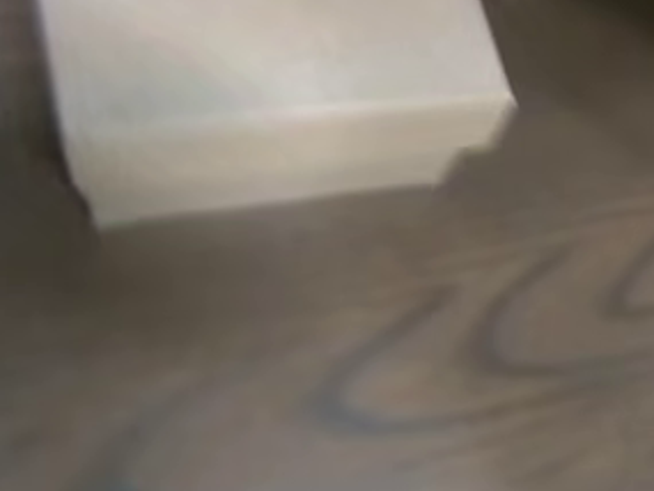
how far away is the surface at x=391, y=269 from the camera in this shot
0.422 metres

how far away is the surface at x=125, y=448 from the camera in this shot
0.365 metres

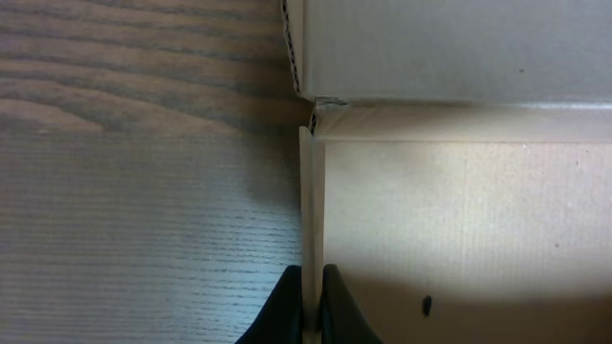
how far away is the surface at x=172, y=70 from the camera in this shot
0.161 metres

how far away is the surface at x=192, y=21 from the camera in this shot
0.159 metres

